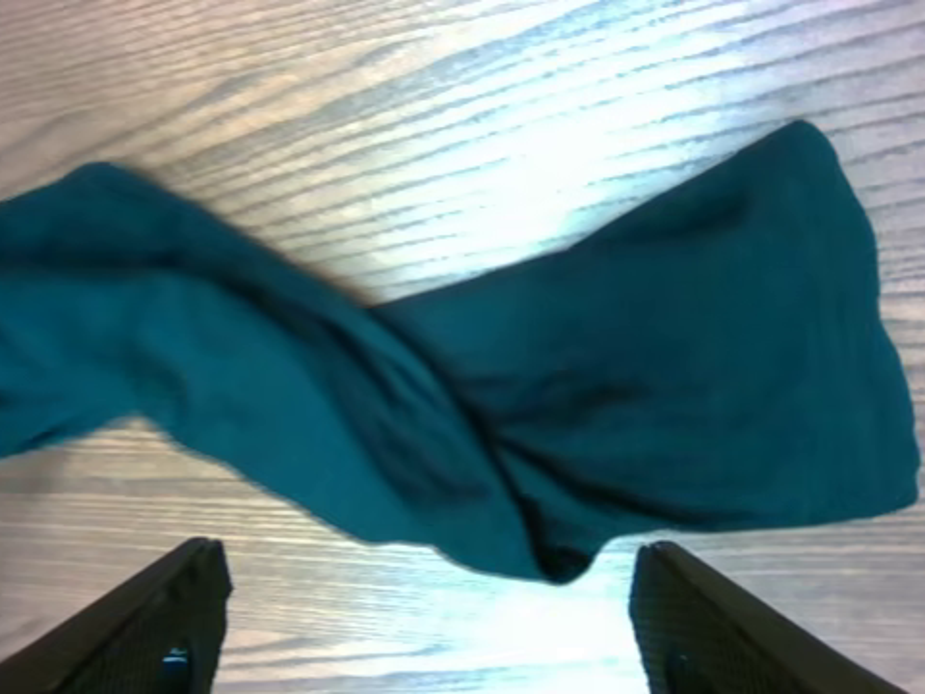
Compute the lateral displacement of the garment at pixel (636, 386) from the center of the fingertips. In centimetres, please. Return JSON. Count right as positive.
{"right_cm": 8.6}
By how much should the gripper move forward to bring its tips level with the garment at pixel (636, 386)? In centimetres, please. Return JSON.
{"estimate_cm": 15.9}
